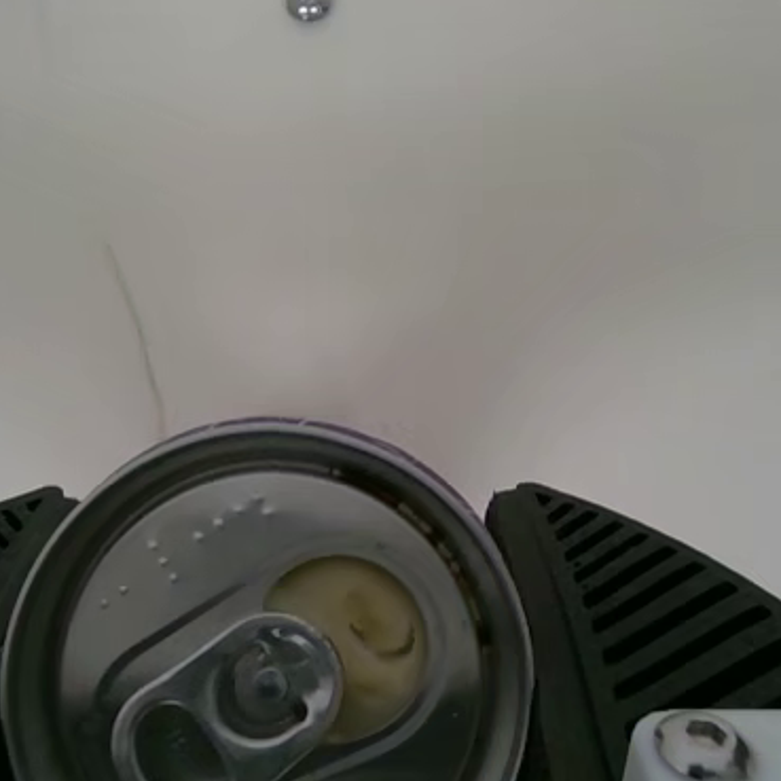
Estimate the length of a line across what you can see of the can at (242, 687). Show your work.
True span ≈ 5.5 cm
Endpoints: (3, 687), (530, 687)
Apparent span = 530 - 3 = 527 px
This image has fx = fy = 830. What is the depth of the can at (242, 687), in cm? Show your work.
Distance = focal length · true span / apparent span = 830 · 5.5 / 527 = 8.7 cm
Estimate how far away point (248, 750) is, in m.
0.083
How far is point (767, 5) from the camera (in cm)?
25.8
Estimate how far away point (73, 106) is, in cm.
24.4
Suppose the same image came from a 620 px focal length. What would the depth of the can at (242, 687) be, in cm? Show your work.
Distance = focal length · true span / apparent span = 620 · 5.5 / 527 = 6.5 cm
